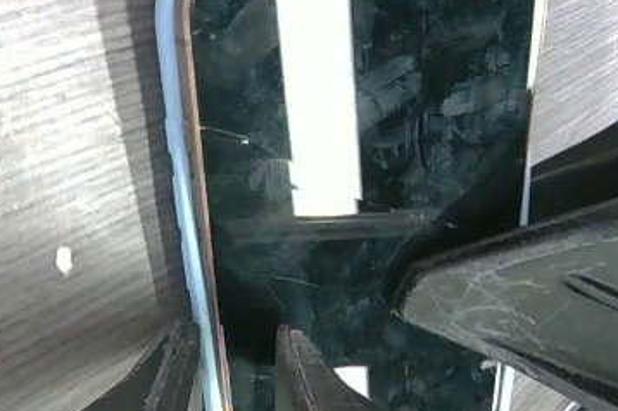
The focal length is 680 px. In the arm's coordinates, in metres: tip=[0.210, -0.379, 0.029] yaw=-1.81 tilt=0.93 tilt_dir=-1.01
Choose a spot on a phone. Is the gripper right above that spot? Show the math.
Phone: at (347, 64)
Spot straight below the gripper: (236, 342)
Offset right in the image ≈ 0.015 m
Offset up in the image ≈ 0.059 m
Image right, in the arm's axes = (cos(yaw), sin(yaw)) = (cos(-1.81), sin(-1.81)) = (-0.237, -0.972)
Image up, in the arm's axes = (-sin(yaw), cos(yaw)) = (0.972, -0.237)
Move = offset right * image right + offset up * image up = 0.015 * (-0.237, -0.972) + 0.059 * (0.972, -0.237) = (0.054, -0.029) m
Target = tip + move = (0.210, -0.379) + (0.054, -0.029) = (0.264, -0.408) m
Length of the move = sqrt(0.054^2 + (-0.029)^2) = 0.061 m
Lined up (within 0.02 m)? 0.061 >= 0.02, so no
